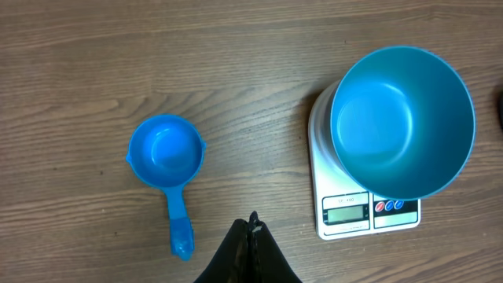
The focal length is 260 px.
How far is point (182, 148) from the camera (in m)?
0.344
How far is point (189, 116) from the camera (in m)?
0.352
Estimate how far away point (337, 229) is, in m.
0.352
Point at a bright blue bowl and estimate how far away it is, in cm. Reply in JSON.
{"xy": [402, 120], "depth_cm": 34.3}
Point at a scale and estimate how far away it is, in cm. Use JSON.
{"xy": [355, 213], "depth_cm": 35.3}
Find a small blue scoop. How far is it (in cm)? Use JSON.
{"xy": [165, 157], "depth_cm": 34.3}
